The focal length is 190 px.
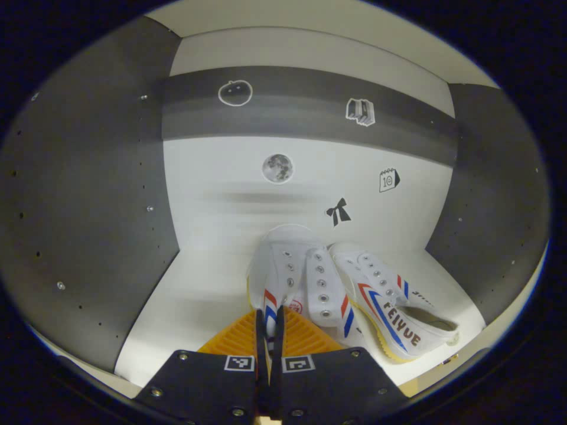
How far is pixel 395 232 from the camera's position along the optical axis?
1.039 ft

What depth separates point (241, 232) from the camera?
0.967ft

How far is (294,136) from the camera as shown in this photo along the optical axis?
0.228 meters

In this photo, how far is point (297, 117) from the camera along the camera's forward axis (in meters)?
0.214

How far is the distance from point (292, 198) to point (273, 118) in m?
0.129

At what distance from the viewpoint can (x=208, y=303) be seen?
0.711ft

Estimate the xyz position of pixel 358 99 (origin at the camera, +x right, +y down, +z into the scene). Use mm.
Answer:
(107, -176, 201)

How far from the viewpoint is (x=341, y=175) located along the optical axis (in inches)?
10.16

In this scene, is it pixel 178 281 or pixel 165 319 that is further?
pixel 178 281

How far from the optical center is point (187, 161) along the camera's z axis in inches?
9.11

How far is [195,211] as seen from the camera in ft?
0.885

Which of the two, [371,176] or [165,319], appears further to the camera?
[371,176]

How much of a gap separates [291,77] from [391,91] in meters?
0.154

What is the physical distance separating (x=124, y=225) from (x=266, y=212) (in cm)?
19.6

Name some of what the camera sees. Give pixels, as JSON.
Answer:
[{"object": "shoe cabinet", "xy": [86, 236]}]

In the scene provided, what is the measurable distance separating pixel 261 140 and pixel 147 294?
294 mm

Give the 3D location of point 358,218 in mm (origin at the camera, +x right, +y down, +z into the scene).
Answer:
(125, 10, 296)
